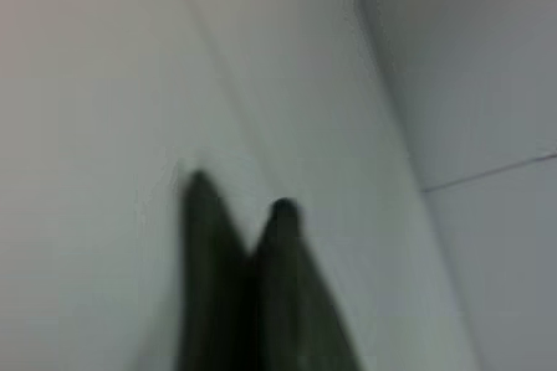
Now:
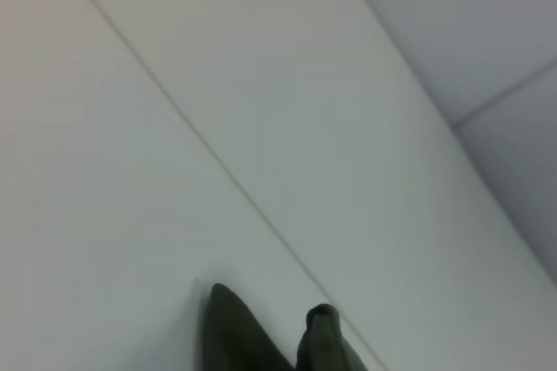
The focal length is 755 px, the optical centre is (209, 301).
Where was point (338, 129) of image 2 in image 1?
out of view
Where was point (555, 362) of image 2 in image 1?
[374, 154]
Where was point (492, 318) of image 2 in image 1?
[328, 78]
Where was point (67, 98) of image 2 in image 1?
out of view
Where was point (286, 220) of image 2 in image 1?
out of view
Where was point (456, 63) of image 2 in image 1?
out of view
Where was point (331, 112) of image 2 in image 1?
out of view
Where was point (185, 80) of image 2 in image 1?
out of view
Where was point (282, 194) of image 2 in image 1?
out of view
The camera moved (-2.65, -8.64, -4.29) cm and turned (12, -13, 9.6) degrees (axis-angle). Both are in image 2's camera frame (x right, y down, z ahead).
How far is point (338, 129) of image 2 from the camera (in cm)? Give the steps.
Match in image 1: out of view, so can't triangulate
Depth by eye ~ 53.4 cm
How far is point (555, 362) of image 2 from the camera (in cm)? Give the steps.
Match in image 1: (374, 154)
Lens distortion: small
Corrected for the turn = (374, 154) rotated by (-12, 13, -9.6) degrees = (544, 267)
Disparity in y = 267 - 362 = -95 px
Pixels from centre = 267 - 301 = -34 px
Depth = (focal length * move down - pixels from centre * move ahead) / disparity = (755 * (-8.64) - (-34) * (-4.29)) / (-95) = (-6523.2 - 145.86) / (-95) = -6669.06 / (-95) = 70.2 cm
